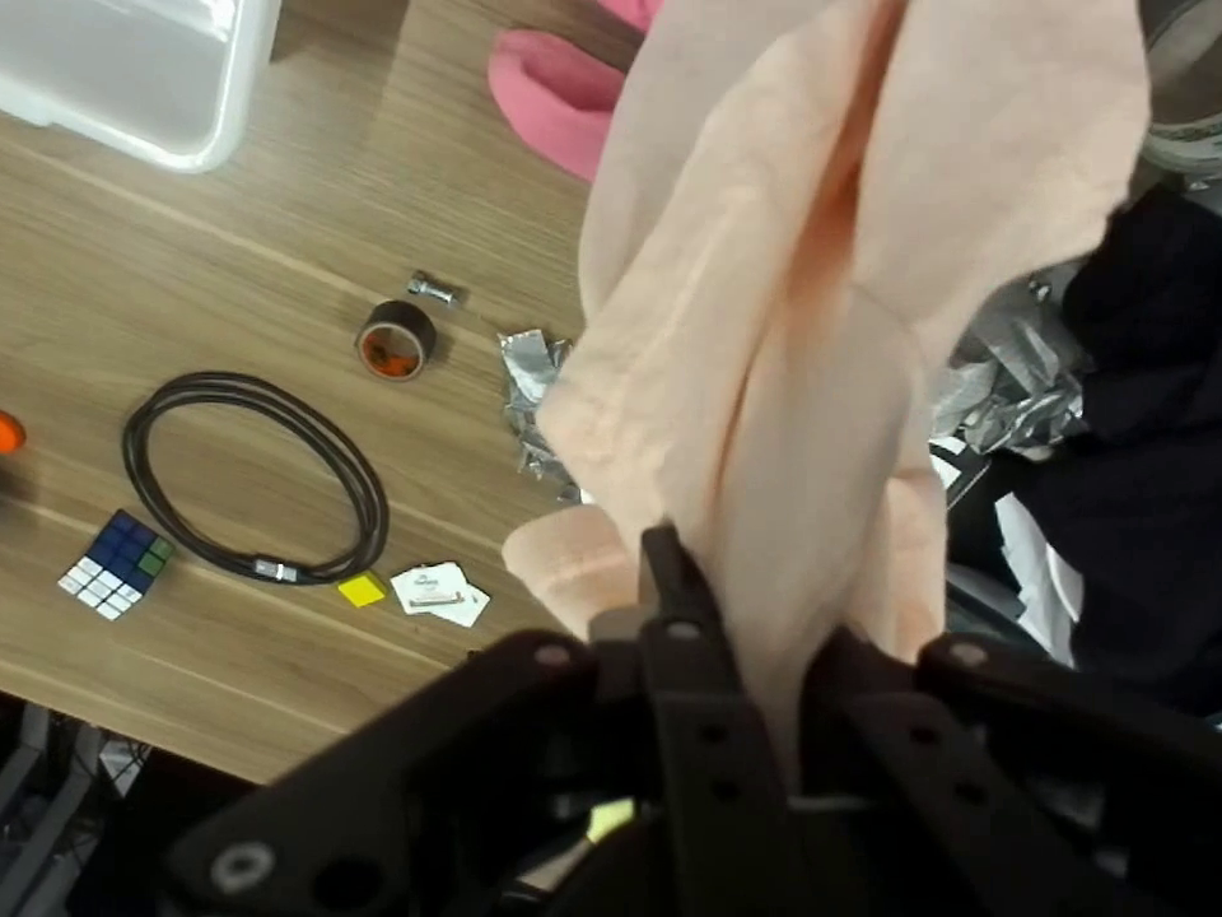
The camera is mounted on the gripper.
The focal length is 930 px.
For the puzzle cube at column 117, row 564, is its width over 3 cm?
yes
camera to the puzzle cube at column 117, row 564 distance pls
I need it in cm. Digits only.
83.7
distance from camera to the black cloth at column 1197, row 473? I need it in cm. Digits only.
47.5
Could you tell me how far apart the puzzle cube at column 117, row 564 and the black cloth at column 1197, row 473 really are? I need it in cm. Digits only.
79.7
